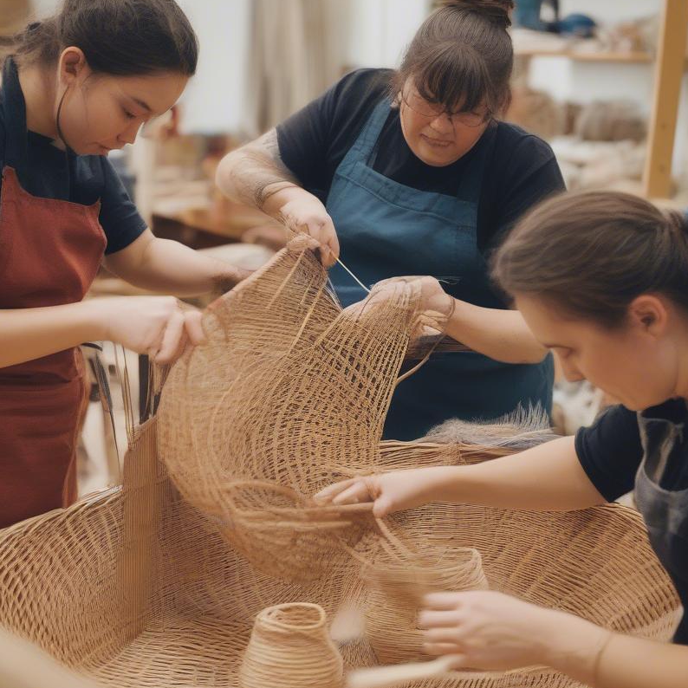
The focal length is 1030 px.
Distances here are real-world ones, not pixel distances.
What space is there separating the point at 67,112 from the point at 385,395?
2.20 feet

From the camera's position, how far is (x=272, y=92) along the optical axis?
618 cm

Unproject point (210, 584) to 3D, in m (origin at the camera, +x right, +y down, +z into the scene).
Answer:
(-0.21, 0.38, 1.64)

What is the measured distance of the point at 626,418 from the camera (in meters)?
1.28

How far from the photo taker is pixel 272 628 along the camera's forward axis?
1.34 m

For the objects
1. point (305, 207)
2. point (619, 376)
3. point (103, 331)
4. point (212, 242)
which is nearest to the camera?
point (619, 376)

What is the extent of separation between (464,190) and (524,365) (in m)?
0.34

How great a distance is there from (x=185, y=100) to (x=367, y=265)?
4.78 meters

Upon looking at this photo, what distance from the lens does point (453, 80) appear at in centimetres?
152

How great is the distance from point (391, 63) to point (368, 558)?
4.94 m

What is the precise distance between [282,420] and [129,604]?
37 centimetres

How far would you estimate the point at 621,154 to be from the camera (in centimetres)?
382

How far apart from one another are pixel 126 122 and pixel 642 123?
3053mm

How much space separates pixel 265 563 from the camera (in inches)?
54.1

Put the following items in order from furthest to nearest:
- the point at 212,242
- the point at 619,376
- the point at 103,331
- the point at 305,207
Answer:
1. the point at 212,242
2. the point at 305,207
3. the point at 103,331
4. the point at 619,376

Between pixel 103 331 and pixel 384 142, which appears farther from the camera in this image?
pixel 384 142

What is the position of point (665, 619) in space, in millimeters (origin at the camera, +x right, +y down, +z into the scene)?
(419, 359, 1346)

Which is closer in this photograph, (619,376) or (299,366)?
(619,376)

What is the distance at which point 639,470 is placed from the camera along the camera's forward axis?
3.94ft

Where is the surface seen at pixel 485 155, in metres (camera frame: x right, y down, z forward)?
(0.23, -0.31, 1.70)

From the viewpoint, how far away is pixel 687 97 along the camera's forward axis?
388cm

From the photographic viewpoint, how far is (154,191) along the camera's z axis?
5.20m

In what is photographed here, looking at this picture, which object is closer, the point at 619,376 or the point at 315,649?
the point at 619,376
